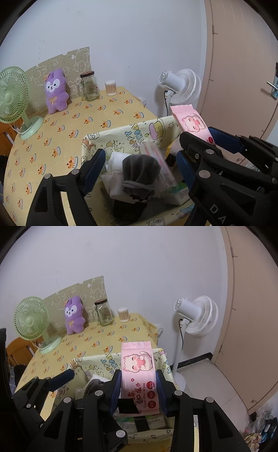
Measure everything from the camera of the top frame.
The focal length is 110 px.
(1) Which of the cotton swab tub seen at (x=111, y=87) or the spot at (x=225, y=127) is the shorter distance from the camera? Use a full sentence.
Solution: Weighing the cotton swab tub seen at (x=111, y=87) against the spot at (x=225, y=127) for camera distance, the nearer is the cotton swab tub seen at (x=111, y=87).
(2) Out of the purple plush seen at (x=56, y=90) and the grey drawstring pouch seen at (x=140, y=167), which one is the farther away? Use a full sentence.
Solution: When the purple plush seen at (x=56, y=90) and the grey drawstring pouch seen at (x=140, y=167) are compared by camera distance, the farther is the purple plush.
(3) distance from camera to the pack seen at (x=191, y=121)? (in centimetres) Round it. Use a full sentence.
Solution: The pack seen at (x=191, y=121) has a depth from the camera of 12 cm.
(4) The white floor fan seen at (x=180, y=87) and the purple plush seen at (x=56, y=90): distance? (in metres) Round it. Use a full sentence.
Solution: The purple plush seen at (x=56, y=90) lies at a distance from the white floor fan seen at (x=180, y=87) of about 0.71 m.
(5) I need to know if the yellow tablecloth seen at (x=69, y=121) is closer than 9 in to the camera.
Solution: No.
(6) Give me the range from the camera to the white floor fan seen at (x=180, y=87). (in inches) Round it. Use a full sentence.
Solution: The white floor fan seen at (x=180, y=87) has a depth from the camera of 25 in.
